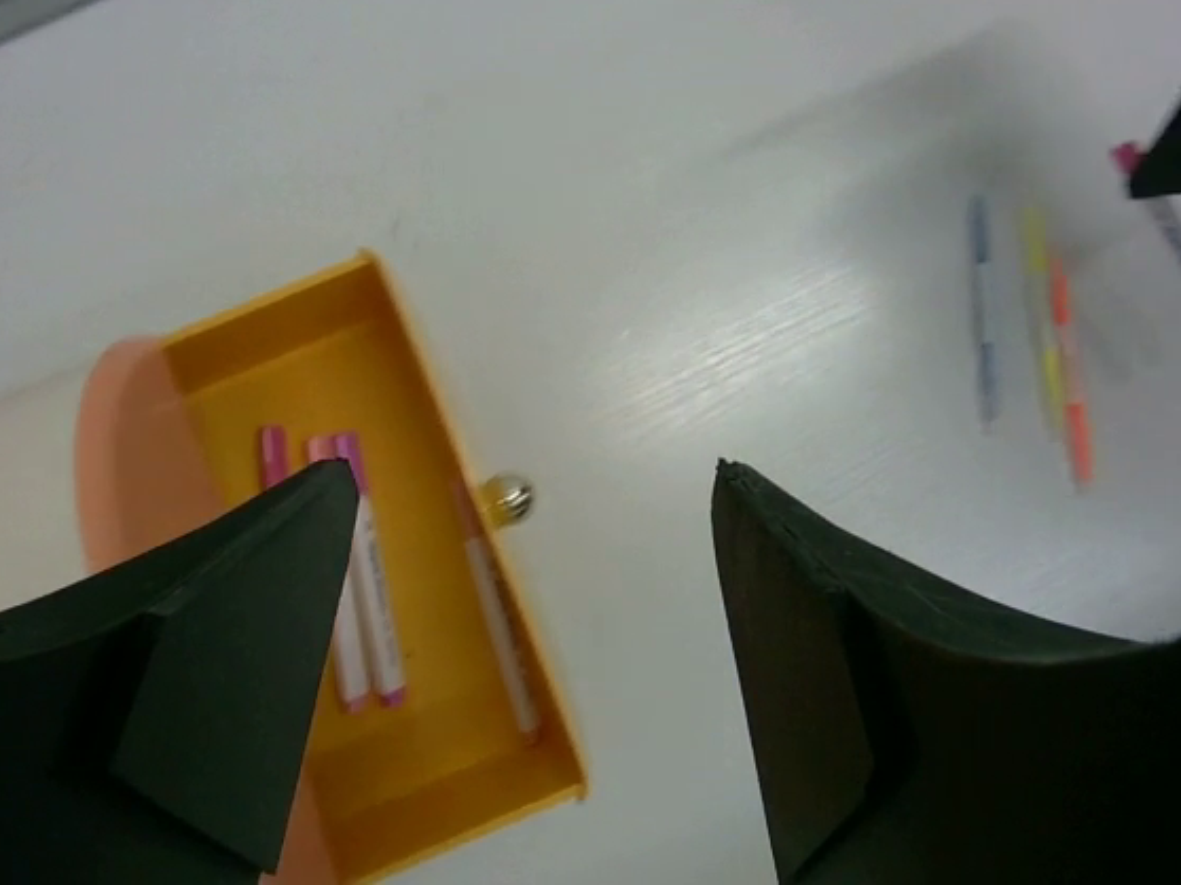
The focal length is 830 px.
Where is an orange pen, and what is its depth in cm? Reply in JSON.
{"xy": [1074, 396], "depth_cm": 49.4}
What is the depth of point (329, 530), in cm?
13.9
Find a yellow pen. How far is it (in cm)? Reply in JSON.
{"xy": [1031, 219], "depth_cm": 50.7}
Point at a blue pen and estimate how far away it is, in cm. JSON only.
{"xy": [980, 233], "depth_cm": 50.5}
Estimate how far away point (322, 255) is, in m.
0.493
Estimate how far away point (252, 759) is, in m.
0.105
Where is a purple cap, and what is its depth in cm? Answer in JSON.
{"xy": [346, 441], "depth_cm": 37.6}
